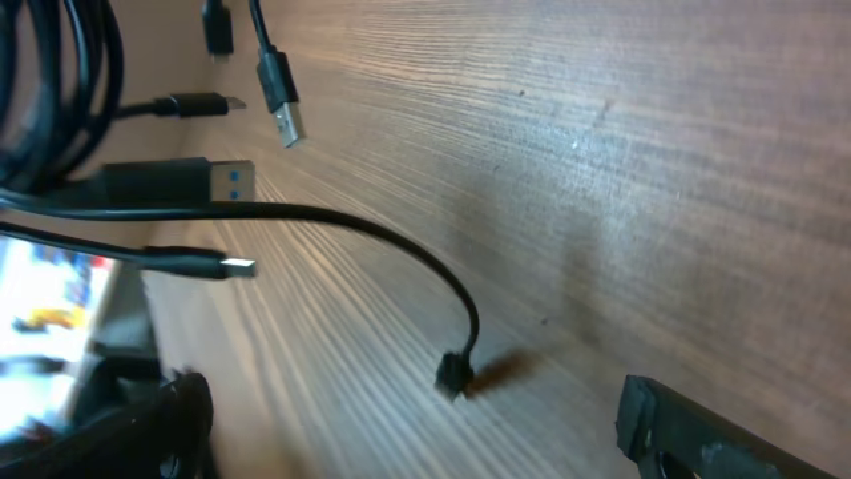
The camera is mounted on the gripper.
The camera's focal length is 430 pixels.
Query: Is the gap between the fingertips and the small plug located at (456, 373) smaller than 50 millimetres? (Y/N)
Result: N.
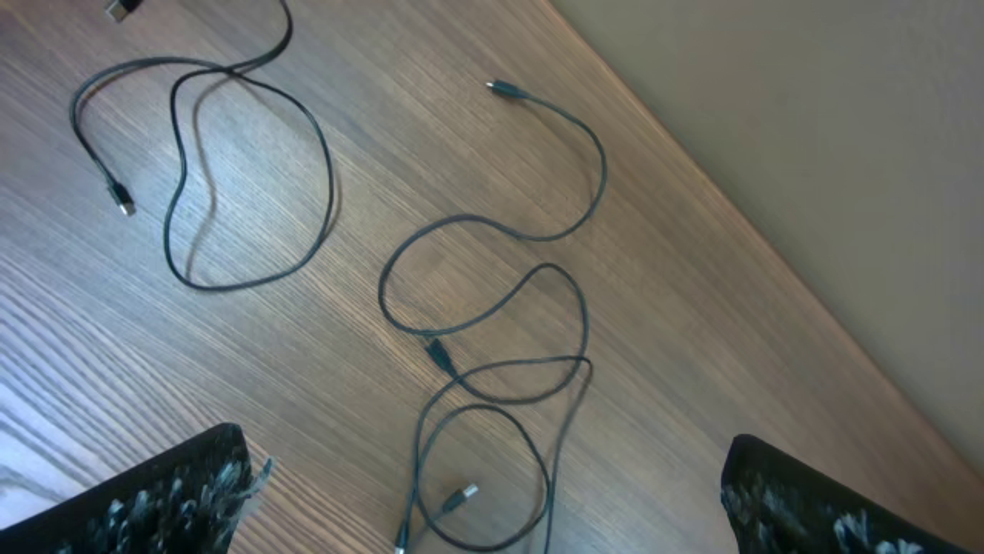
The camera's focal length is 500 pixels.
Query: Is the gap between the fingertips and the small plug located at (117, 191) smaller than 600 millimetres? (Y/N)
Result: Y.
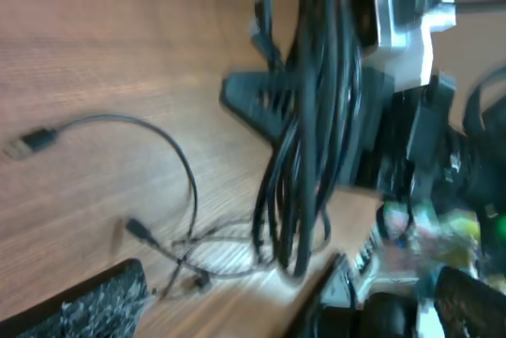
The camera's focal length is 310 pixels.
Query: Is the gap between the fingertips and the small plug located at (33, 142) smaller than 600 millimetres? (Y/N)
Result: Y.
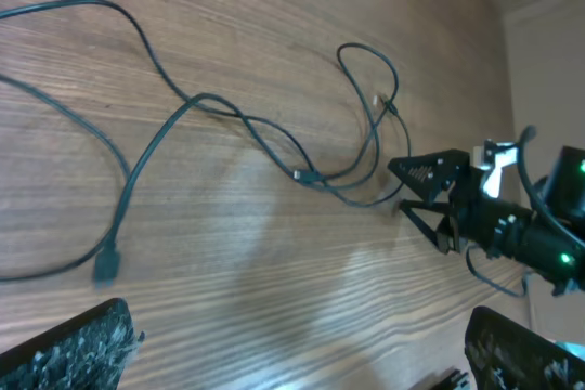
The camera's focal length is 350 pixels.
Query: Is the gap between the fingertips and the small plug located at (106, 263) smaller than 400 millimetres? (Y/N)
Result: Y.
